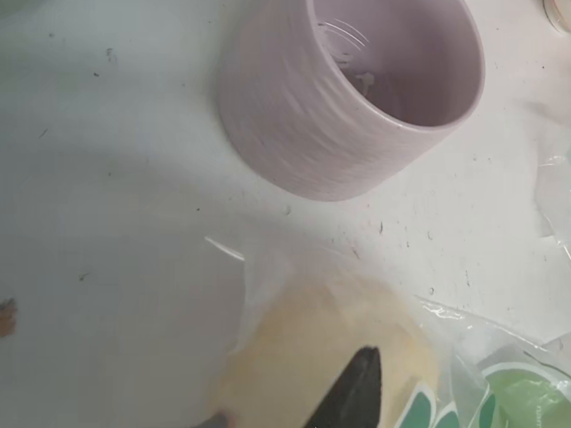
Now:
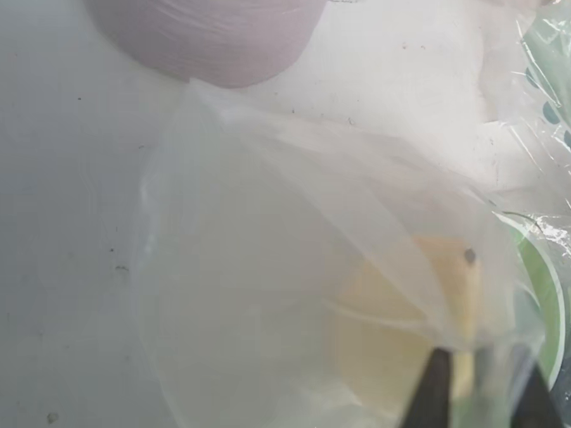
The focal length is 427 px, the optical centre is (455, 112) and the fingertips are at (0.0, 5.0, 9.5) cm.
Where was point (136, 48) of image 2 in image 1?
[260, 161]
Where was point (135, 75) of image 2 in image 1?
[249, 186]
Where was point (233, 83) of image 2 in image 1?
[338, 197]
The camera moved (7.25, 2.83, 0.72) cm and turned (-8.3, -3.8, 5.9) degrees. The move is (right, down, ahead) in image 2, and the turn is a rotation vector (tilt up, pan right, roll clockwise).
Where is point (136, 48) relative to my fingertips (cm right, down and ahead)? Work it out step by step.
Match in image 1: (260, 161)
Lens distortion: small
Without the rotation = (260, 161) rotated by (8.3, 3.8, -5.9) degrees = (298, 116)
Disparity in x = 298 - 136 = 162 px
Pixels from centre = 298 - 455 = -157 px
Depth = (focal length × move right - pixels from centre × move ahead) / disparity = (427 × 7.25 - (-157) × 0.72) / 162 = (3095.75 - (-113.04)) / 162 = 3208.79 / 162 = 19.8 cm
Right of the camera ≈ -14.9 cm
Down from the camera ≈ -2.8 cm
Offset = (right, down, depth) - fingertips = (-14.9, -2.8, 19.8) - (0.0, 5.0, 9.5) = (-14.9, -7.8, 10.3) cm
Between the fingers? no
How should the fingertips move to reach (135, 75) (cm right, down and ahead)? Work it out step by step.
Match in image 1: (249, 186)
Lens distortion: small
Without the rotation = (249, 186) rotated by (8.3, 3.8, -5.9) degrees = (291, 141)
Disparity in x = 291 - 135 = 156 px
Pixels from centre = 291 - 455 = -164 px
Depth = (focal length × move right - pixels from centre × move ahead) / disparity = (427 × 7.25 - (-164) × 0.72) / 156 = (3095.75 - (-118.08)) / 156 = 3213.83 / 156 = 20.6 cm
Right of the camera ≈ -15.6 cm
Down from the camera ≈ -1.7 cm
Offset = (right, down, depth) - fingertips = (-15.6, -1.7, 20.6) - (0.0, 5.0, 9.5) = (-15.6, -6.7, 11.1) cm
Between the fingers? no
